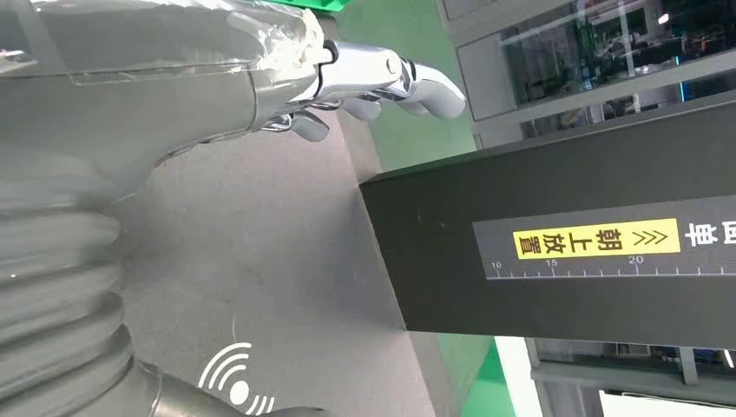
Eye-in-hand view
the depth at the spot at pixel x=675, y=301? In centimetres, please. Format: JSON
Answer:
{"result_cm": 21.3}
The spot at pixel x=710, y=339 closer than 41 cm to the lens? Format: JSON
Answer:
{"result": true}
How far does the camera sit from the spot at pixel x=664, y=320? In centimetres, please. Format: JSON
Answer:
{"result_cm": 21.9}
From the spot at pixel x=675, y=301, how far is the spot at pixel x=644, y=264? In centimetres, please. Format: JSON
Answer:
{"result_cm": 2.6}
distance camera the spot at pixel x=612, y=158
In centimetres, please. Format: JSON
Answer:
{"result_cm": 20.7}
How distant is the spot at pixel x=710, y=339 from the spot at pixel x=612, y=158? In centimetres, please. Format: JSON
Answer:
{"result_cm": 11.7}
